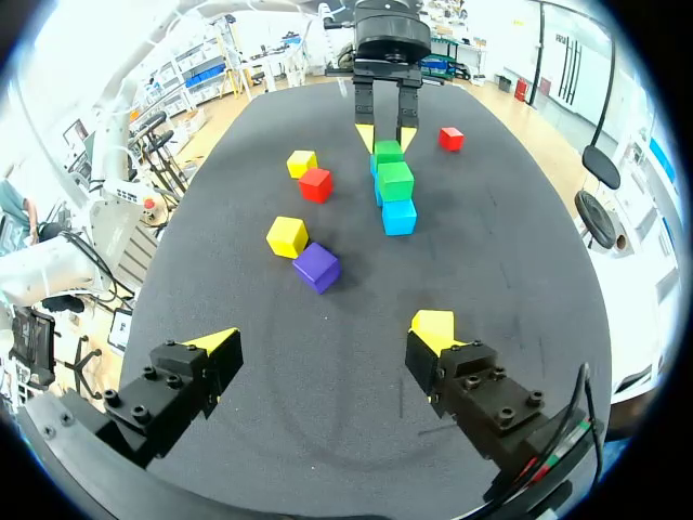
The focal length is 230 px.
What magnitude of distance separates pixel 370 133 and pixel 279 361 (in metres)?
0.25

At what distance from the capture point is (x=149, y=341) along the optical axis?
0.20 m

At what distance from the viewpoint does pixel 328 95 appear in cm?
49.4

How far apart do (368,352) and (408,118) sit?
24.5 cm

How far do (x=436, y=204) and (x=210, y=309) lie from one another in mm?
291

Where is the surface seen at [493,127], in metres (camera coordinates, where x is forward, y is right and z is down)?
(0.360, 0.363, -0.279)

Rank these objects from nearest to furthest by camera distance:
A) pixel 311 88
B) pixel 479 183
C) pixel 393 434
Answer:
1. pixel 393 434
2. pixel 479 183
3. pixel 311 88

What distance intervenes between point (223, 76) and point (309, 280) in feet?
15.39

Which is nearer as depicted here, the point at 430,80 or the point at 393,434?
the point at 393,434

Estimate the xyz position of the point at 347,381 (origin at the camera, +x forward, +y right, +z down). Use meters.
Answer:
(0.169, 0.013, 0.109)

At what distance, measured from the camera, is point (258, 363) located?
185 millimetres

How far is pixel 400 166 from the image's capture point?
0.700 ft

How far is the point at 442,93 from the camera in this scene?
1.527 ft

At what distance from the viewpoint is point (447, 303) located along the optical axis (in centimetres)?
19.3

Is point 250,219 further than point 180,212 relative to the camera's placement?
No

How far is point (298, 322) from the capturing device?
203mm

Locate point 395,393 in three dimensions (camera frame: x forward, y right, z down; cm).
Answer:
(15.8, 5.3, 11.8)

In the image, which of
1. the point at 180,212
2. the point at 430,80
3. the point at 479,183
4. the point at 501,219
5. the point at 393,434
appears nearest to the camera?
the point at 393,434

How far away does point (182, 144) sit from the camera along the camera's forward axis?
2.25 m

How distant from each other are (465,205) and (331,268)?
19.2cm

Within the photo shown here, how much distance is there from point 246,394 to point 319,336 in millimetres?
91

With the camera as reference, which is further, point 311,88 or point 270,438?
point 311,88

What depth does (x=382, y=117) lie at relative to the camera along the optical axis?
39.3cm
